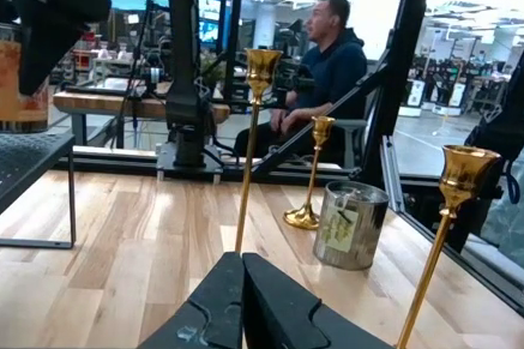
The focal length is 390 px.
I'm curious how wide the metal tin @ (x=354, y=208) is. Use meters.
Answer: Probably around 0.075 meters.
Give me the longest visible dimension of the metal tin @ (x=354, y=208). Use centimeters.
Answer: Estimated 11.4 centimeters.
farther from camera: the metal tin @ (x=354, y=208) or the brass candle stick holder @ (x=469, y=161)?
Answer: The metal tin, I'd say.
